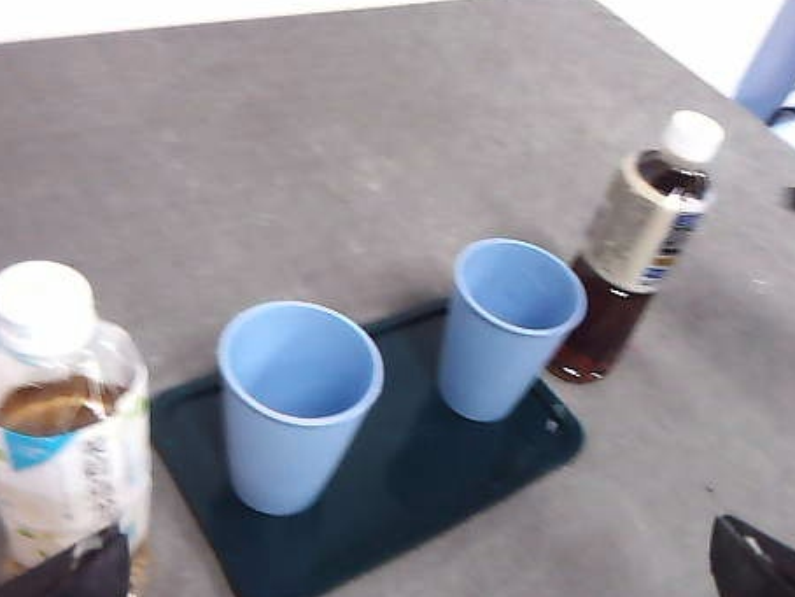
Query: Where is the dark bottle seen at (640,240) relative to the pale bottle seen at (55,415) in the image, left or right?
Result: right
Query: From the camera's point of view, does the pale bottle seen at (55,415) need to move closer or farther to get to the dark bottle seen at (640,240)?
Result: farther
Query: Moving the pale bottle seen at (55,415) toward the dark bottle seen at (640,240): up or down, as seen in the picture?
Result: up
